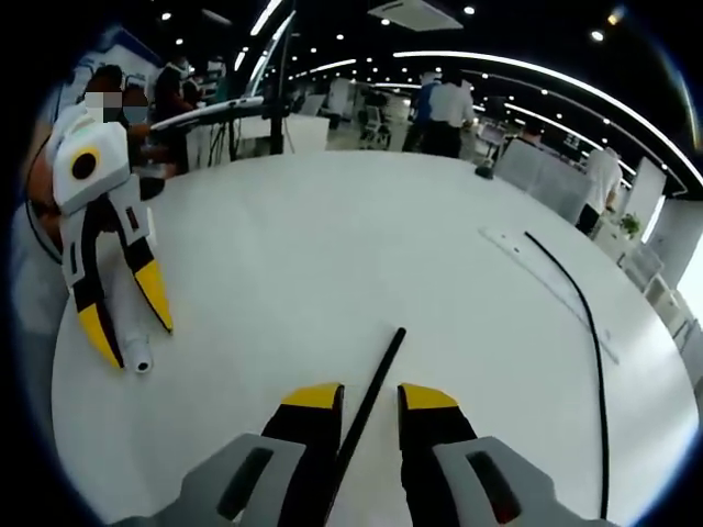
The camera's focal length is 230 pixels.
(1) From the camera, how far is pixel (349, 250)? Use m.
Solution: 0.225
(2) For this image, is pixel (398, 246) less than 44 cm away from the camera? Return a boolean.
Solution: true
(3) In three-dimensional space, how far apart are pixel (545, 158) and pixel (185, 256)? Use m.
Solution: 1.197
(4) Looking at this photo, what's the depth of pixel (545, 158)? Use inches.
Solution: 26.8
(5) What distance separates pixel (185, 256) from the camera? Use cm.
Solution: 18.5
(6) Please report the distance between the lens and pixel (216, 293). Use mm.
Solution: 159
